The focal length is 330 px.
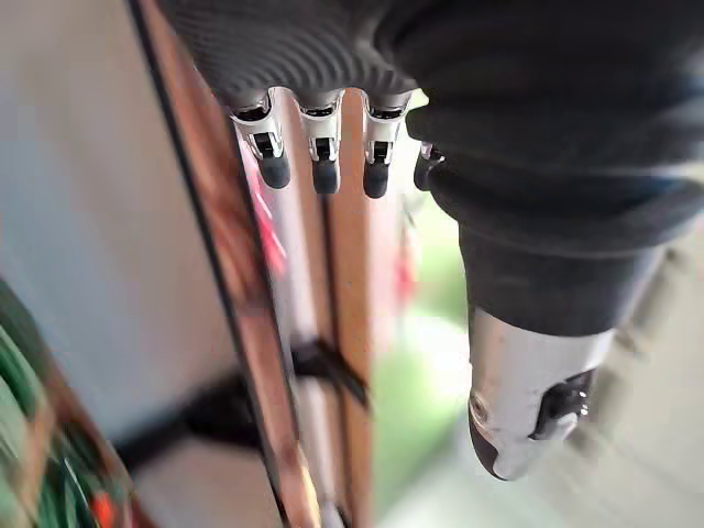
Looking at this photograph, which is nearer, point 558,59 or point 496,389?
point 558,59

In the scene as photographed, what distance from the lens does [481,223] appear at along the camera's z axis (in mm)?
68

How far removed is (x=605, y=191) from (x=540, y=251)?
0.014 meters

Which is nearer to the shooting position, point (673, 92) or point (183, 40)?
point (673, 92)

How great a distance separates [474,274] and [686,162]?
0.138ft

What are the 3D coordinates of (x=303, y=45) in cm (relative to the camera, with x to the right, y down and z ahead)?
(-1.3, -5.0, 7.3)

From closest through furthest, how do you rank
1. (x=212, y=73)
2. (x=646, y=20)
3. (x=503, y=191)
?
(x=646, y=20) < (x=503, y=191) < (x=212, y=73)

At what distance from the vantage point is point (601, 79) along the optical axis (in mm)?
47

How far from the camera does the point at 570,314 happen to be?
7.0 centimetres

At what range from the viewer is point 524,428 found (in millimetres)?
100

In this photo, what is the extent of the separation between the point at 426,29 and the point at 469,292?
5.9 cm

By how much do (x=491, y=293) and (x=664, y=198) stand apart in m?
0.035

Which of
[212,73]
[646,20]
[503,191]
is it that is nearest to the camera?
[646,20]

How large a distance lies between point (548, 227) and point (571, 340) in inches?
1.19

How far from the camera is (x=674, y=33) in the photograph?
0.042m

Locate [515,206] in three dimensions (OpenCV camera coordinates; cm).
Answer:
(2.9, -1.3, 6.2)

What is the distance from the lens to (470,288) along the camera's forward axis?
8.7 centimetres

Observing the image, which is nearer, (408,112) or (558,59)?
(558,59)

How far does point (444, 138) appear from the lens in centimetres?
6.4

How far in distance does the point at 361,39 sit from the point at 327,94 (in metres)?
0.027

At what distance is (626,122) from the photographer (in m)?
0.048

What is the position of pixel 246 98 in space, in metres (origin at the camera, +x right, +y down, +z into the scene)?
(-0.036, -0.054, 0.103)

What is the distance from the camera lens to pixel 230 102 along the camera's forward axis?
0.107 metres
